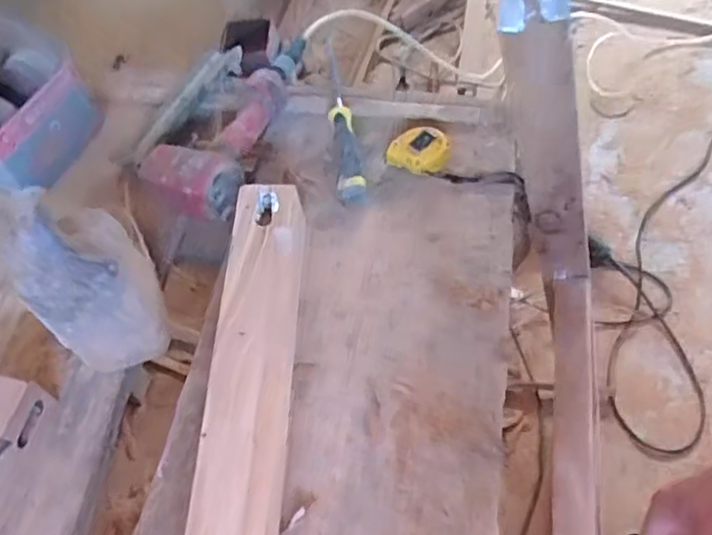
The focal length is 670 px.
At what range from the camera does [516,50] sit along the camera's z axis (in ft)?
1.920

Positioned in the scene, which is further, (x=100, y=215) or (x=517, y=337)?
(x=517, y=337)

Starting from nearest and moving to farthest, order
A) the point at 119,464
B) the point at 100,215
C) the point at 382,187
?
the point at 100,215
the point at 382,187
the point at 119,464

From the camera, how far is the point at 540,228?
0.795 meters

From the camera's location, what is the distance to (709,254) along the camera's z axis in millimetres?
1471

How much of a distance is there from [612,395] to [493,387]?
31.59 inches

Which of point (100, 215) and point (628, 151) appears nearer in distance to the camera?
point (100, 215)

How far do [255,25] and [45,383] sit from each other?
1.427 meters

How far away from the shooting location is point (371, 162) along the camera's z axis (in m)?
0.767

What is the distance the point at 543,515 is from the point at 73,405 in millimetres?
887

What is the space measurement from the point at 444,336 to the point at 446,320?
0.017 metres

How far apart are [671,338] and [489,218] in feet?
2.819

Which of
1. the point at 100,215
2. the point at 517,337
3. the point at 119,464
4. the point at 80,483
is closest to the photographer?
the point at 100,215

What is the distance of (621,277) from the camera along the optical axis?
1.457 m

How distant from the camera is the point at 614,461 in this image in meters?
1.278

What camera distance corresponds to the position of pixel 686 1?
181.1 cm

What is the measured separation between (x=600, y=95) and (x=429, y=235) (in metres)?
1.053

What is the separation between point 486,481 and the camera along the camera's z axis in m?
0.589

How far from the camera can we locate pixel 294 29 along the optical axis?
200.4 centimetres

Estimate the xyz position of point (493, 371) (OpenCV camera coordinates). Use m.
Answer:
(0.132, 0.100, 0.648)

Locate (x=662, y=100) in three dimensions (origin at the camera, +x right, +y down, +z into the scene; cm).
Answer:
(74.6, -40.7, 164.1)

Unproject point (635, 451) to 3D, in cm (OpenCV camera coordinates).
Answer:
(52.9, 34.9, 127.8)

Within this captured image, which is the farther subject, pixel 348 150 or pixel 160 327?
pixel 348 150
